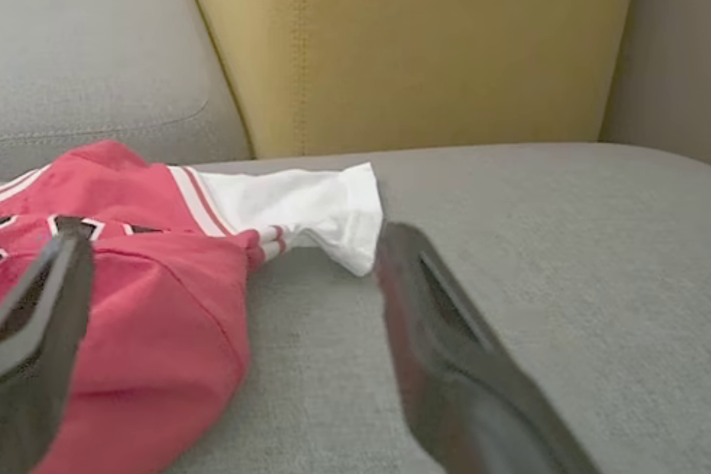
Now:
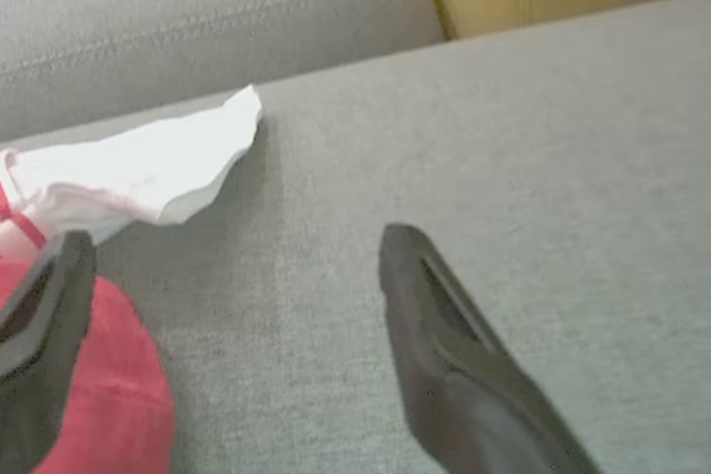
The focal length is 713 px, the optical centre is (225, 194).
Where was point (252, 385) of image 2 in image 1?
hidden
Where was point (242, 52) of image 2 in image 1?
hidden
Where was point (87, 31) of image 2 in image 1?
out of view
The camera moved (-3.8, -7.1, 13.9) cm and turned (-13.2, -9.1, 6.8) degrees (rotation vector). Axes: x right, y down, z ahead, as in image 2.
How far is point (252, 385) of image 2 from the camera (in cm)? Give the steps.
Same point in image 1: hidden, so can't triangulate
Depth by eye ≈ 19.6 cm
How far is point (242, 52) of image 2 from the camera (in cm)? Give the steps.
Same point in image 1: hidden, so can't triangulate
Depth by eye ≈ 47.9 cm
